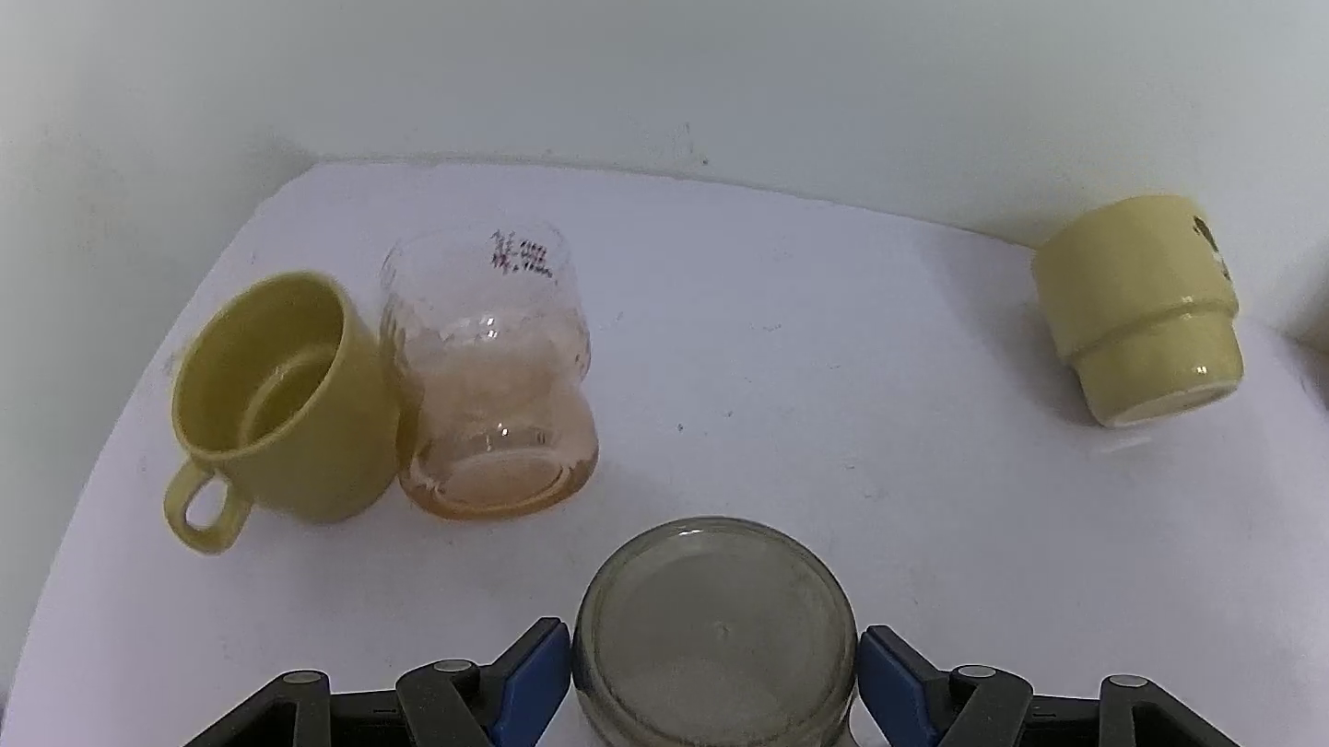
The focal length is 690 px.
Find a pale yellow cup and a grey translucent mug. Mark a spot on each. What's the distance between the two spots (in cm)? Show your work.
Pale yellow cup: pixel (1139, 301), depth ≈ 22.4 cm
Grey translucent mug: pixel (714, 637), depth ≈ 13.2 cm
Gap across the image ≈ 18.7 cm
Depth gap = 22.4 - 13.2 = 9.2 cm
Distance = √(gap across the image² + depth gap²) = √(18.7² + 9.2²) = 20.8 cm
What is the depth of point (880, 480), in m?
0.274
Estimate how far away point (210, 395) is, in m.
0.232
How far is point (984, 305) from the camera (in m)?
0.317
